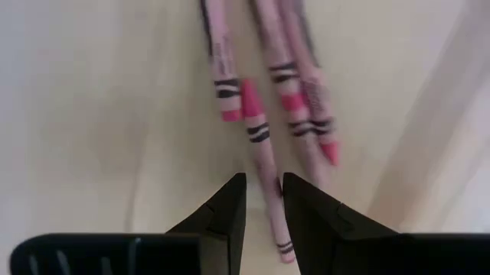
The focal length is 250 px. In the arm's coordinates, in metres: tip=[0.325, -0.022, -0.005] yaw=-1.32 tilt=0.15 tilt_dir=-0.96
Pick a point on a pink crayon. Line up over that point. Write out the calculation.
Pink crayon: at (256, 121)
Going straight down, the gripper lands at: (266, 180)
Error right in the image ≈ -0.006 m
Error up in the image ≈ 0.027 m
Image right, in the arm's axes = (cos(yaw), sin(yaw)) = (cos(-1.32), sin(-1.32)) = (0.248, -0.969)
Image up, in the arm's axes = (-sin(yaw), cos(yaw)) = (0.969, 0.248)
Move = error right · image right + error up · image up = -0.006 · (0.248, -0.969) + 0.027 · (0.969, 0.248) = (0.025, 0.013) m
Target = tip + move = (0.325, -0.022) + (0.025, 0.013) = (0.350, -0.009) m
Distance to move = √(0.025² + 0.013²) = 0.028 m
Lined up before the move (within 0.02 m)? 0.028 ≥ 0.02, so no
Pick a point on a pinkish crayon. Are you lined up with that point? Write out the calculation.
Pinkish crayon: at (227, 85)
Going straight down, the gripper lands at: (266, 180)
Error right in the image ≈ -0.017 m
Error up in the image ≈ 0.042 m
Image right, in the arm's axes = (cos(yaw), sin(yaw)) = (cos(-1.32), sin(-1.32)) = (0.248, -0.969)
Image up, in the arm's axes = (-sin(yaw), cos(yaw)) = (0.969, 0.248)
Move = error right · image right + error up · image up = -0.017 · (0.248, -0.969) + 0.042 · (0.969, 0.248) = (0.036, 0.027) m
Target = tip + move = (0.325, -0.022) + (0.036, 0.027) = (0.361, 0.005) m
Distance to move = √(0.036² + 0.027²) = 0.045 m
Lined up (within 0.02 m)? 0.045 ≥ 0.02, so no
